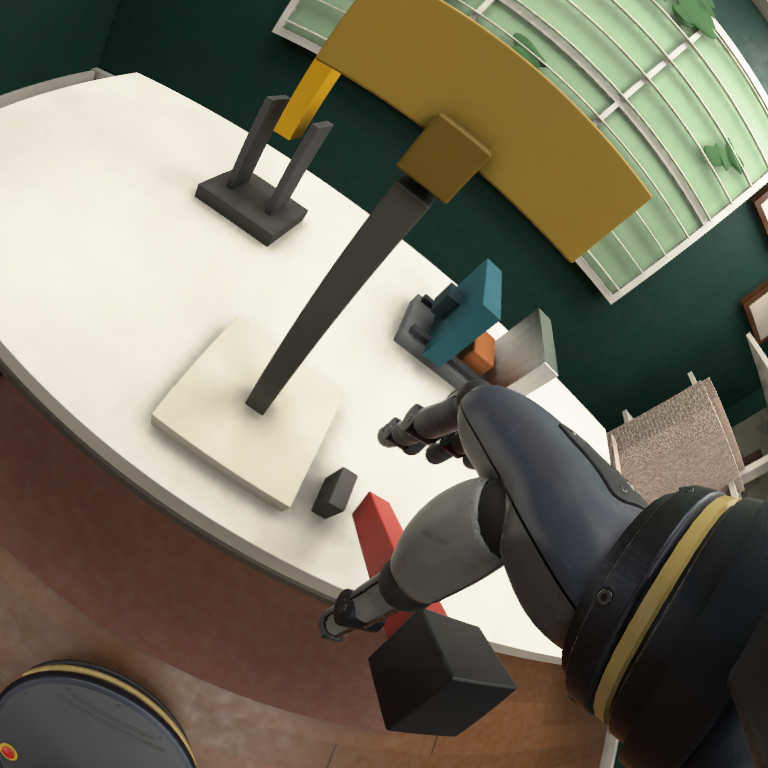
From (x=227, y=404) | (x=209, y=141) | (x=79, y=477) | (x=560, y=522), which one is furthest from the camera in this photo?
(x=79, y=477)

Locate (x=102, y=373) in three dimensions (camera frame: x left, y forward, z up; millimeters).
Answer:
(322, 332, 12)

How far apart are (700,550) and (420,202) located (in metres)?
0.210

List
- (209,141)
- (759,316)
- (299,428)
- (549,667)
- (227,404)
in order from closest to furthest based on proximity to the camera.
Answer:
(227,404), (299,428), (209,141), (549,667), (759,316)

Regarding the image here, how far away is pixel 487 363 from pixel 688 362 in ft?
8.369

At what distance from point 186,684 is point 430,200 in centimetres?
124.8

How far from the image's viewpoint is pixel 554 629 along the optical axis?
0.203 ft

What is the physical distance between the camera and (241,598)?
0.927 metres

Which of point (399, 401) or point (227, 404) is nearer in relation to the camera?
point (227, 404)

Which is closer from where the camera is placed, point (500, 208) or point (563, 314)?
point (500, 208)

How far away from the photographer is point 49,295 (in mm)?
318

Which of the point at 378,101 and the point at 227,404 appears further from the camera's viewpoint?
the point at 378,101

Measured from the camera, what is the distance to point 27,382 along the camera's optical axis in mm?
301

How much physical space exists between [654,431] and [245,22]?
3106mm

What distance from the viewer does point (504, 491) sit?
0.092 metres

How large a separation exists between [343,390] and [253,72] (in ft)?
7.692

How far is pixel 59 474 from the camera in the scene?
0.762 meters

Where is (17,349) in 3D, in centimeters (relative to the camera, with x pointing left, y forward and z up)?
(42.3, 26.9, 4.0)

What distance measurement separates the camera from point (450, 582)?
95 mm

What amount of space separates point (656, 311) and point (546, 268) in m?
0.859

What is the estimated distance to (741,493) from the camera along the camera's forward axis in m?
1.591

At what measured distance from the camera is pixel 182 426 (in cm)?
34.1

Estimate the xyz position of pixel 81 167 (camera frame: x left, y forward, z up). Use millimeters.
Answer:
(544, 414, 390)
